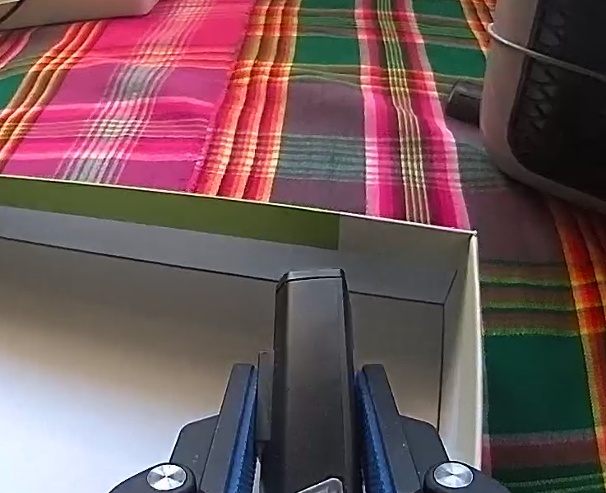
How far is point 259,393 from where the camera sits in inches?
4.38

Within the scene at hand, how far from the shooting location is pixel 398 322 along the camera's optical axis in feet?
0.499

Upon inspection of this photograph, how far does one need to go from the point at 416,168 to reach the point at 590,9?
9.7 centimetres

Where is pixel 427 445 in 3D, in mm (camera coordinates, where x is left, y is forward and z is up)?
(-23, 86, -36)

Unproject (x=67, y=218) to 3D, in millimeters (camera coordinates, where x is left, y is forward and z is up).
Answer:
(81, 160, 10)

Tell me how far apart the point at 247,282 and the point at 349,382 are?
6.5cm

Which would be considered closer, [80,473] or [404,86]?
[80,473]

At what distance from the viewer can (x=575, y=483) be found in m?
0.119

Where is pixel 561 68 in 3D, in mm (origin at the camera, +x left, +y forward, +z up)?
(-86, 146, 59)

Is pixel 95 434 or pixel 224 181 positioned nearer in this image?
pixel 95 434

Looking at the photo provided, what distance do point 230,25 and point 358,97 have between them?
0.112 m

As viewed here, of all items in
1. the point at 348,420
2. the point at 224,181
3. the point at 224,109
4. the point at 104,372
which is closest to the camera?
the point at 348,420

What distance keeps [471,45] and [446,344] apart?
0.212 meters

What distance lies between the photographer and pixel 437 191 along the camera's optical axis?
0.195 meters

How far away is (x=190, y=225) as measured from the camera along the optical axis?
150 mm

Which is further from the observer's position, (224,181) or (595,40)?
(224,181)

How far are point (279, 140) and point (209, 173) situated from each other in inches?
1.36

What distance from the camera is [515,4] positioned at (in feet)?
0.480

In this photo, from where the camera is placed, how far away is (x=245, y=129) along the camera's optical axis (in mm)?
220

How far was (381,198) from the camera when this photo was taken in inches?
7.56

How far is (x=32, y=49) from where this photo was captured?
0.283m

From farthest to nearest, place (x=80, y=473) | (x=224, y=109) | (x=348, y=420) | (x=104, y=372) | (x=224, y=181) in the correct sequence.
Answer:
(x=224, y=109)
(x=224, y=181)
(x=104, y=372)
(x=80, y=473)
(x=348, y=420)

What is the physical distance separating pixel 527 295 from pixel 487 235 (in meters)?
0.028
